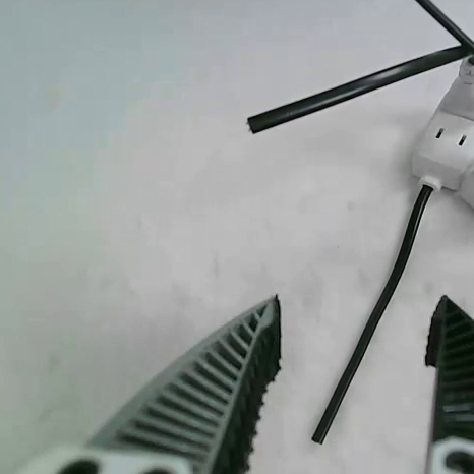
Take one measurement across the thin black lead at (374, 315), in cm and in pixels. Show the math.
True size ≈ 13.8 cm
Edges: (319, 442), (431, 186)
Size in the image = sqrt((431 - 319)^2 + (442 - 186)^2) = 279 px
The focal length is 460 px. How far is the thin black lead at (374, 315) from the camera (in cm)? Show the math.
Distance from the camera = focal length * true size / size in the image = 460 * 13.8 / 279 = 22.8 cm
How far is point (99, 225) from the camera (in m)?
0.269
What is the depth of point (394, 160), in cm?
26.7
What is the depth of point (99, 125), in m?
0.313
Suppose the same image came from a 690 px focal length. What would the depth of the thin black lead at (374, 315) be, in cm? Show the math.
Distance from the camera = focal length * true size / size in the image = 690 * 13.8 / 279 = 34.1 cm
